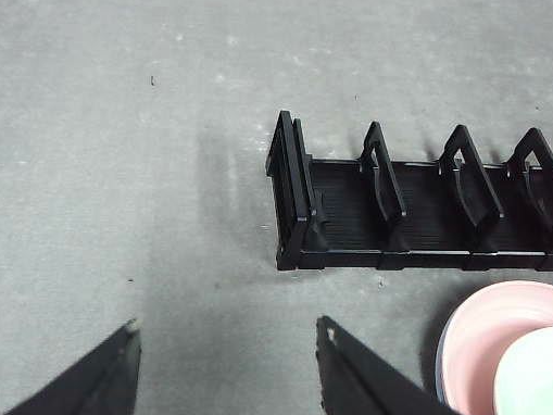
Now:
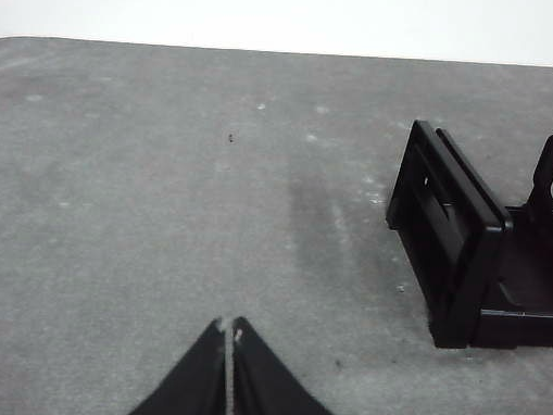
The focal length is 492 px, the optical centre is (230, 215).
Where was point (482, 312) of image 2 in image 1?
[303, 252]
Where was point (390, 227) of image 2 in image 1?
[267, 174]
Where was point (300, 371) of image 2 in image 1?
[193, 291]
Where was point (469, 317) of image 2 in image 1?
[296, 254]
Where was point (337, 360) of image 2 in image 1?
[216, 283]
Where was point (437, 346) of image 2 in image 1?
[278, 269]
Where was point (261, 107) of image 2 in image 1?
[179, 37]
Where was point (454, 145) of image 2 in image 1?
[301, 137]
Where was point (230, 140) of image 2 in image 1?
[152, 83]
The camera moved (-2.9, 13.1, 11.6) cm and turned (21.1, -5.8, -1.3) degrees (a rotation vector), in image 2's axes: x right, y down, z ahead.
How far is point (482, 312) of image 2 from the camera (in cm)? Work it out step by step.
Same point in image 1: (303, 252)
Lens distortion: small
Without the rotation = (303, 252) rotated by (-21.1, 5.8, 1.3) degrees = (363, 455)
Parallax in y = 455 − 312 = 143 px
Pixels from centre = 455 − 215 = 240 px
Depth = (focal length × move down − pixels from centre × move ahead) / parallax = (492 × 13.1 − 240 × 11.6) / 143 = (6445.2 − 2784) / 143 = 3661.2 / 143 = 25.6 cm
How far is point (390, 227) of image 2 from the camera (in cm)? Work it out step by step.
Same point in image 1: (267, 174)
Lens distortion: small
Without the rotation = (267, 174) rotated by (-21.1, 5.8, 1.3) degrees = (320, 362)
Parallax in y = 362 − 227 = 135 px
Pixels from centre = 362 − 215 = 147 px
Depth = (focal length × move down − pixels from centre × move ahead) / parallax = (492 × 13.1 − 147 × 11.6) / 135 = (6445.2 − 1705.2) / 135 = 4740 / 135 = 35.1 cm
